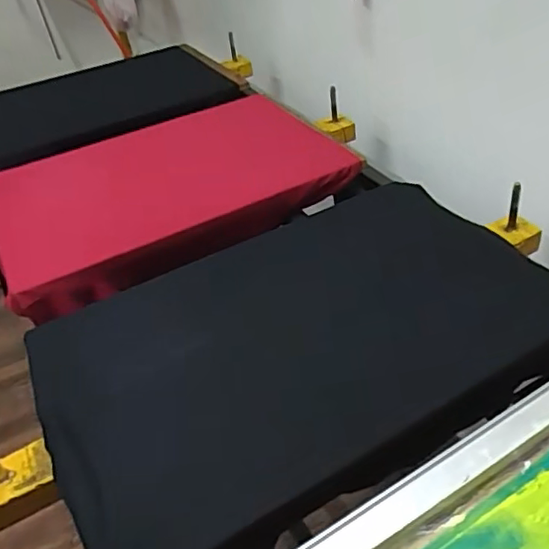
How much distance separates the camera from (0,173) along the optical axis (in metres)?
1.164

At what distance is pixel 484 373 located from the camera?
62.7 centimetres

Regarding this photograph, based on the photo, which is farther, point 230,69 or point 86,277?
point 230,69

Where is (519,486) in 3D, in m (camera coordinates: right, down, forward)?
(0.223, 0.192, 0.515)

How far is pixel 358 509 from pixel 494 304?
0.987ft

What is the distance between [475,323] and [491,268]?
0.357 ft

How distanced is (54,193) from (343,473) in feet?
2.813

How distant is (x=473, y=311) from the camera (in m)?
0.662

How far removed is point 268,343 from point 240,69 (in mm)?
1045

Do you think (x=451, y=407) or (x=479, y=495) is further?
(x=451, y=407)

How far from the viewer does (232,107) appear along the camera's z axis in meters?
1.231

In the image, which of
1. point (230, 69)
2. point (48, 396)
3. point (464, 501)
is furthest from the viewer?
point (230, 69)

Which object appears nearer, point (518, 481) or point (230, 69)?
point (518, 481)

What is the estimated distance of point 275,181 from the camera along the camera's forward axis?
3.888ft

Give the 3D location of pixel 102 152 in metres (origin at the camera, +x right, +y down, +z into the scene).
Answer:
(-0.337, -0.244, 1.174)

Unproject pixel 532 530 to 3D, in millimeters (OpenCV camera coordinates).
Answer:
(221, 219, 485)

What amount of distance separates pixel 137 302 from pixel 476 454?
1.623 ft

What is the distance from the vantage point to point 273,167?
1.179m

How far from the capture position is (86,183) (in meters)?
1.155

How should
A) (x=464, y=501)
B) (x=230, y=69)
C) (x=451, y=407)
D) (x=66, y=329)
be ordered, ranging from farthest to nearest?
(x=230, y=69) > (x=66, y=329) > (x=451, y=407) > (x=464, y=501)

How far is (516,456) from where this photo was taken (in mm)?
535

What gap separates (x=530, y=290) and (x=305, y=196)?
43.0 centimetres

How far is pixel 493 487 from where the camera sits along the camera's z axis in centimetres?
51.5
